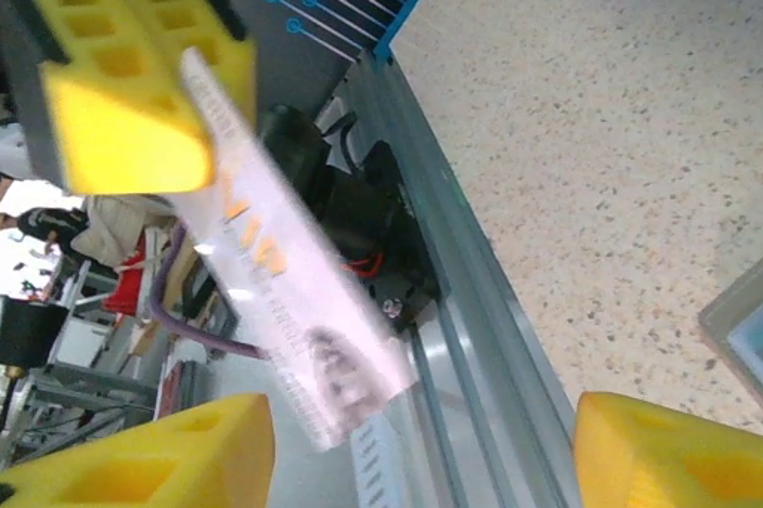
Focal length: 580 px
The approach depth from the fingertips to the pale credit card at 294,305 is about 4 cm.
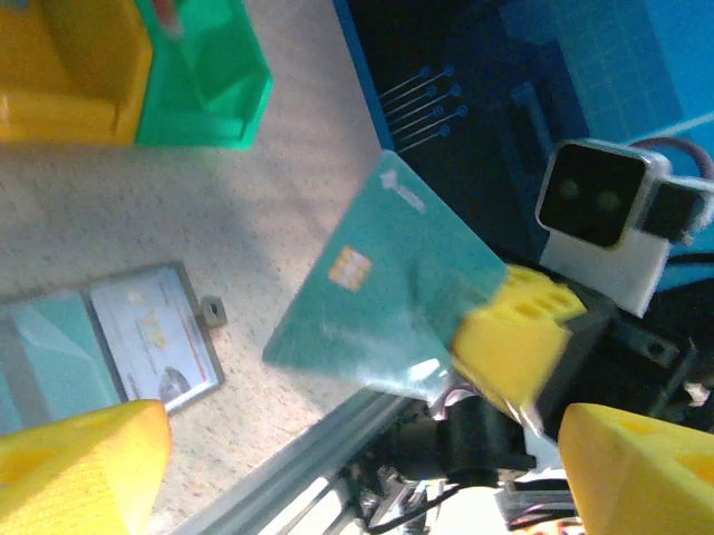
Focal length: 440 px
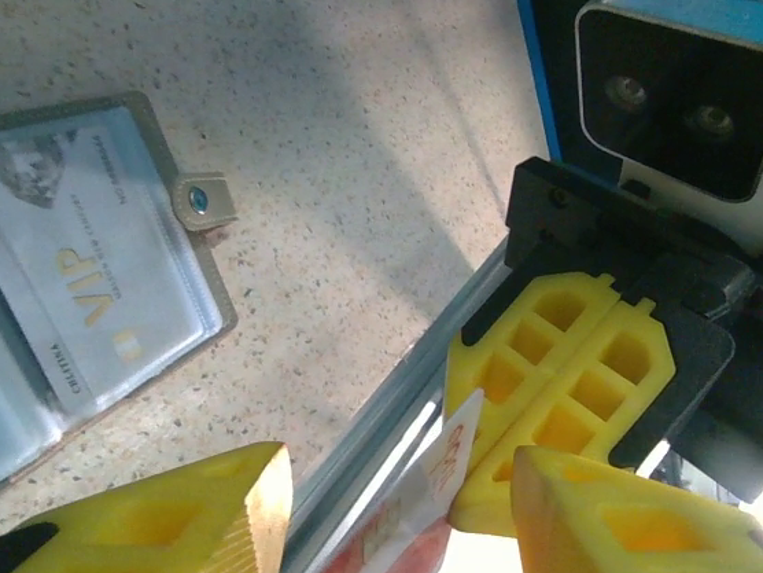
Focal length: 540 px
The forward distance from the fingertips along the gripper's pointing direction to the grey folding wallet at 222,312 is 13 cm.
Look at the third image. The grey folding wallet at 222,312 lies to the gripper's left.
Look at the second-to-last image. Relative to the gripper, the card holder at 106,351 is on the left.
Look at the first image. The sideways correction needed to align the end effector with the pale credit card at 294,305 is 3 cm to the left.
